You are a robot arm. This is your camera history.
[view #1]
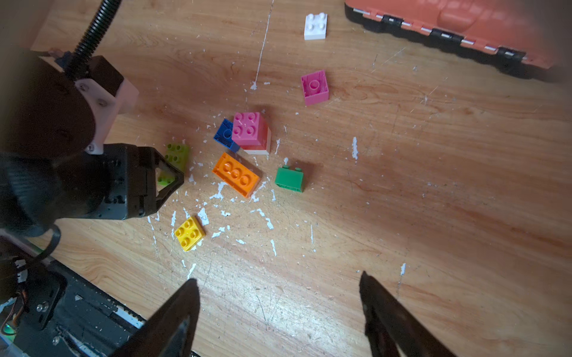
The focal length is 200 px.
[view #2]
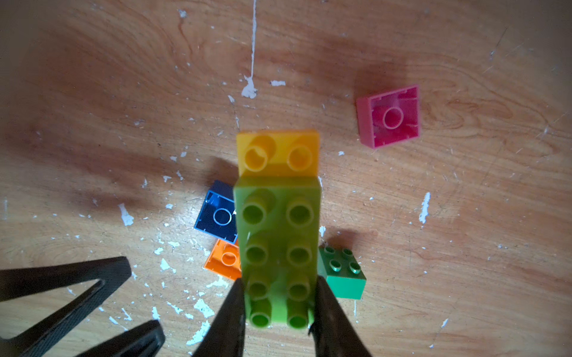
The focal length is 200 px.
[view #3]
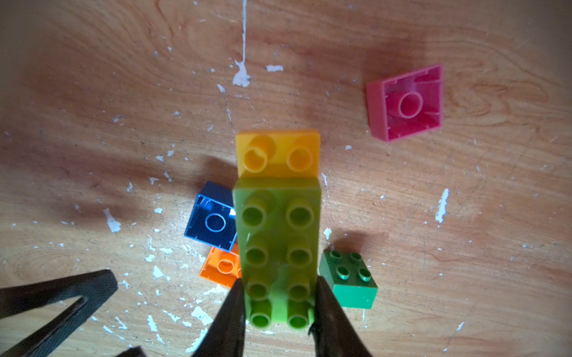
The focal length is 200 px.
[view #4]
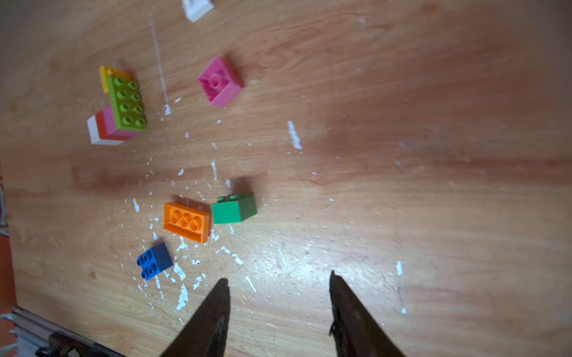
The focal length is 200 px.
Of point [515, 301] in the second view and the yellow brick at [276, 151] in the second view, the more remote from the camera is point [515, 301] in the second view.
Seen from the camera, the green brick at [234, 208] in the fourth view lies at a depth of 0.188 meters.
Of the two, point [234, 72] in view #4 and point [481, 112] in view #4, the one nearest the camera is point [481, 112] in view #4.
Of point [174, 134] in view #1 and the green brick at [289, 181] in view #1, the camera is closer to the green brick at [289, 181] in view #1.
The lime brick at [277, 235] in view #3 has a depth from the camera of 0.076 meters.
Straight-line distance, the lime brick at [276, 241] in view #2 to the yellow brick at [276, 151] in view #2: 0.032 meters.
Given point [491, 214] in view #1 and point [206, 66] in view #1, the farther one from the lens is point [206, 66] in view #1.
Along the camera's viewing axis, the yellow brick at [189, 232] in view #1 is 0.274 meters out.
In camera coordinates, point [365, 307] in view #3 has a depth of 0.146 meters.
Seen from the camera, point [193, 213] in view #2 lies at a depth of 0.169 meters.
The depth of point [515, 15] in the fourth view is 0.133 meters.
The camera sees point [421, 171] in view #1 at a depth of 0.239 meters.
